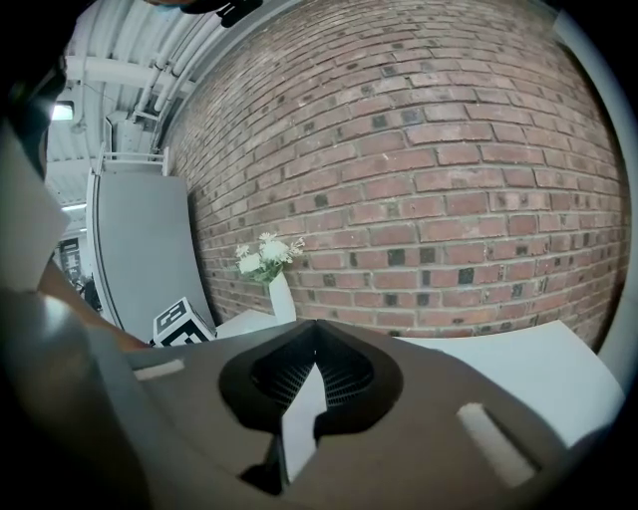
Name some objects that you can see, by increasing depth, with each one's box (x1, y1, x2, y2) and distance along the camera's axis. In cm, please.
- white flower bouquet: [235, 233, 305, 284], 38.9 cm
- white vase: [269, 272, 296, 324], 48.4 cm

